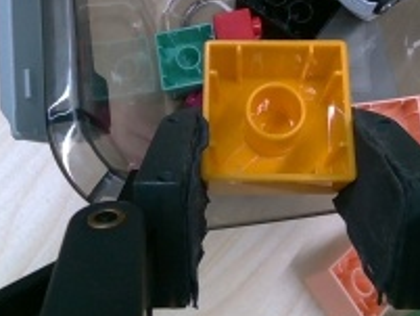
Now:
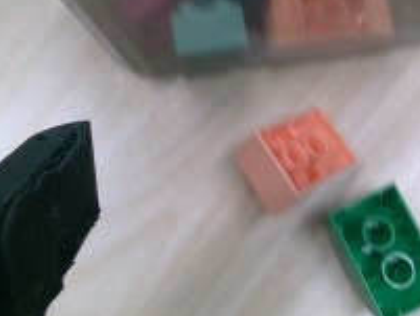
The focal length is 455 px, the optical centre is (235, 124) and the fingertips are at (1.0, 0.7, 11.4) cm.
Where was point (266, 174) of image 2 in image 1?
[333, 297]
